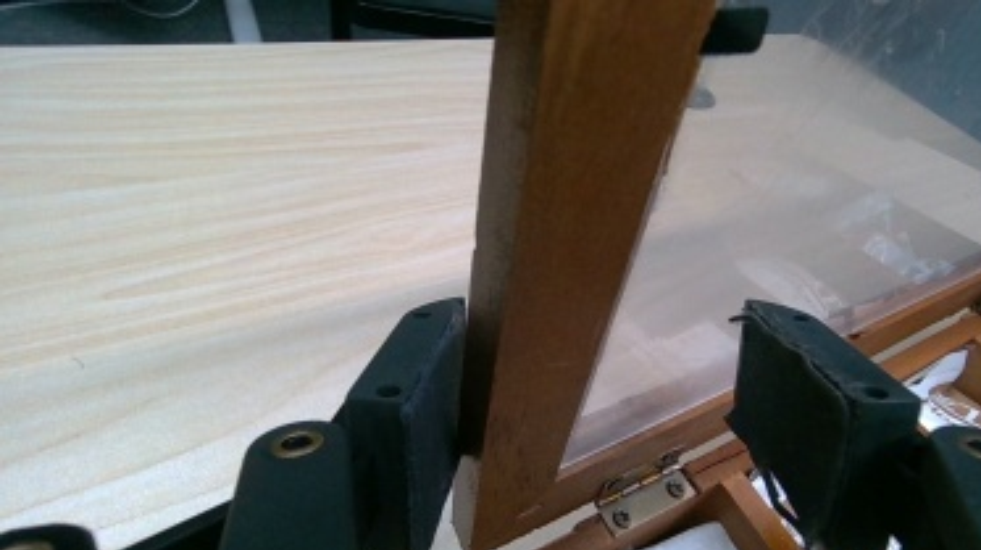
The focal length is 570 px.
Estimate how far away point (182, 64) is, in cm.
29.0
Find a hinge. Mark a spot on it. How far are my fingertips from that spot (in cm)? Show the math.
Where the fingertips would meet: pixel (606, 354), depth ≈ 11.4 cm
Hinge: pixel (653, 488), depth ≈ 13.2 cm
Ahead = object depth - fingertip depth = 13.2 - 11.4 = 1.8 cm
Right of the fingertips ≈ 1.3 cm
Down from the fingertips ≈ 3.2 cm
Total distance = √(ahead² + right² + down²) = √(1.8² + 1.3² + 3.2²) = 3.9 cm
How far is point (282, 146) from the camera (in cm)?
26.4
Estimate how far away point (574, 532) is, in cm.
12.1
